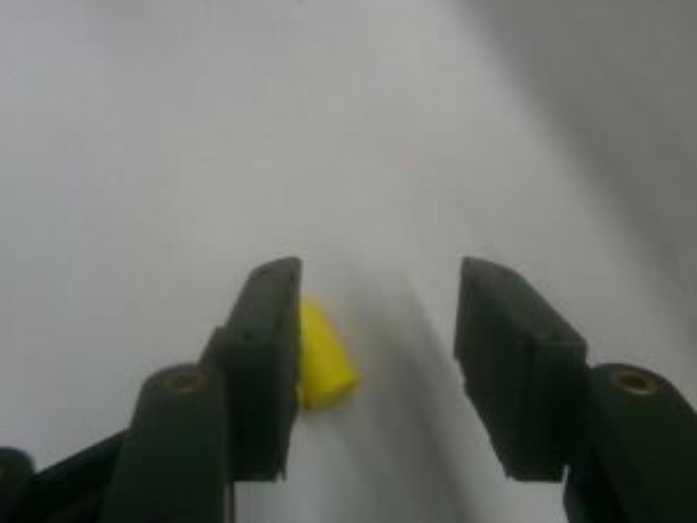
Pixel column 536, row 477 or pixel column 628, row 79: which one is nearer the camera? pixel column 536, row 477
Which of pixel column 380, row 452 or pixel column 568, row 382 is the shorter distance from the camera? pixel column 568, row 382
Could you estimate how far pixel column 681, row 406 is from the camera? 64 millimeters
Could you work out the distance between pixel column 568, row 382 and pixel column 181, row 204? 103 millimeters
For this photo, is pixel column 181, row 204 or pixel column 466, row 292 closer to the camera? pixel column 466, row 292
